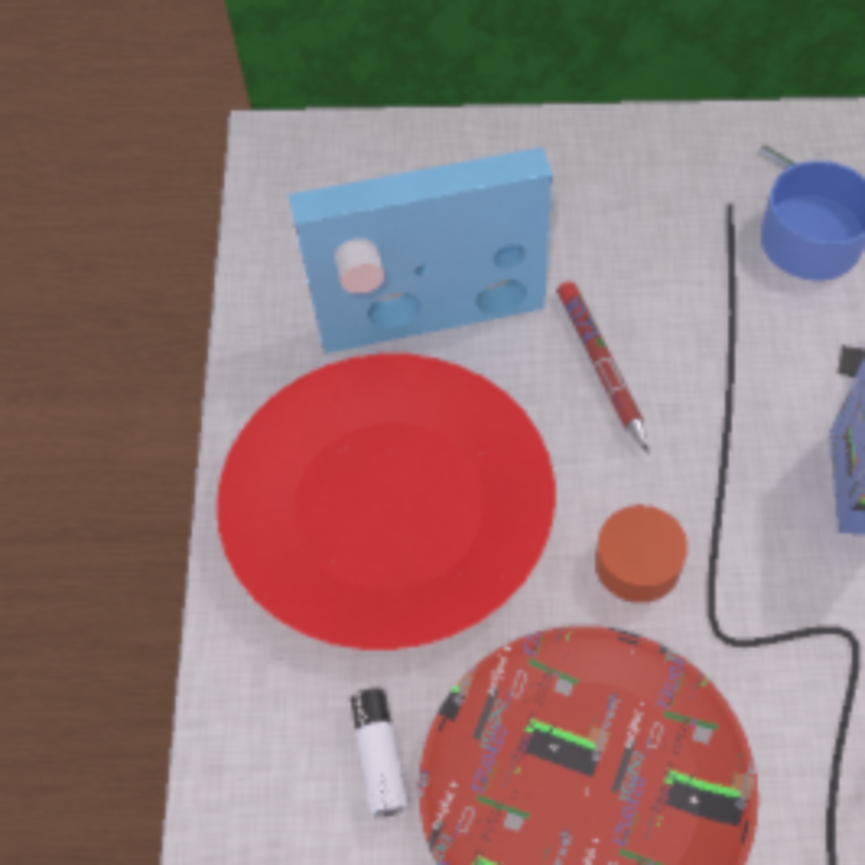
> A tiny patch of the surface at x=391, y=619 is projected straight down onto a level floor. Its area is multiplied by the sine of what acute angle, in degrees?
70
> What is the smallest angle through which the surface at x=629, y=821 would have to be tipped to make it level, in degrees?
0
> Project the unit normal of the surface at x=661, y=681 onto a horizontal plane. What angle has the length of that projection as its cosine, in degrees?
65
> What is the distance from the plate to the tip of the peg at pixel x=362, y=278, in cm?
2
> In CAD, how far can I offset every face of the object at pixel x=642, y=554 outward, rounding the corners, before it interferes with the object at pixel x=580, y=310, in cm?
5
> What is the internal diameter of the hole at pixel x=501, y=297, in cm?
4
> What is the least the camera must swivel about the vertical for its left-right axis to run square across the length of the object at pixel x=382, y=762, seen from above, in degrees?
7
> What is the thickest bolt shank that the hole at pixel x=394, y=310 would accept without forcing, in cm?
4
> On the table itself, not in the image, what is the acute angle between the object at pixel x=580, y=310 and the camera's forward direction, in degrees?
14
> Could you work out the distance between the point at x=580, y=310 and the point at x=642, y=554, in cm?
19
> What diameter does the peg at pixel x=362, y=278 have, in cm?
3
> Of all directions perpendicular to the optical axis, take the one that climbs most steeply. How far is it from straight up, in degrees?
58
